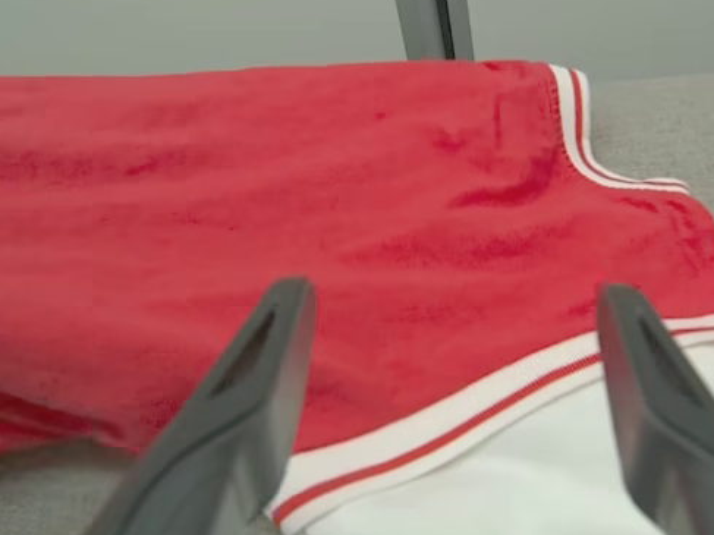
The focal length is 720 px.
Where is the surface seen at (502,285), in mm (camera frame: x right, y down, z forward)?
(48, 6, 233)

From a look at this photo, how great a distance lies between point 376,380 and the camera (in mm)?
209

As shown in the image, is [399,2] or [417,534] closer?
[417,534]

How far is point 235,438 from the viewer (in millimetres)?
83

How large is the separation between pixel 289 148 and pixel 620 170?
0.138 meters

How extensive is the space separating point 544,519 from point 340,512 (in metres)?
0.050

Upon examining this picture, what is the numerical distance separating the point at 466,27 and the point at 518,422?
539mm

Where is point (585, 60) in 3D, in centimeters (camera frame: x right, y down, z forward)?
(21.1, -19.2, 64.0)

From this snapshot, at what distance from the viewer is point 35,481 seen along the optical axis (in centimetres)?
23.1

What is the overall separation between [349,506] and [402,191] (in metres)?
0.126

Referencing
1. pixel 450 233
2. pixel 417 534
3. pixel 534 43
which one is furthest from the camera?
pixel 534 43

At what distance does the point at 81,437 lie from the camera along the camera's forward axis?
222 mm

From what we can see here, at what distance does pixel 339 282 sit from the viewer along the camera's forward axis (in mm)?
242

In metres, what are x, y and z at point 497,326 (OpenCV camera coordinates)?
(0.044, 0.018, 0.221)

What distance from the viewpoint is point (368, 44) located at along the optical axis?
68.0cm

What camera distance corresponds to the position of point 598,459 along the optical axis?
17.6 cm

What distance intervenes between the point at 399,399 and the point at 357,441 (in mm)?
18

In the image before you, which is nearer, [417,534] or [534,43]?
[417,534]

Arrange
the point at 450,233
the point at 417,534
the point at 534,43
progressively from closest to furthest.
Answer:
the point at 417,534, the point at 450,233, the point at 534,43

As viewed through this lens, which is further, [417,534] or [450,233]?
[450,233]

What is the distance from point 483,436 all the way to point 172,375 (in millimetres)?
87

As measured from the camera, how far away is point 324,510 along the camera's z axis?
18.1cm

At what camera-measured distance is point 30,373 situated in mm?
202
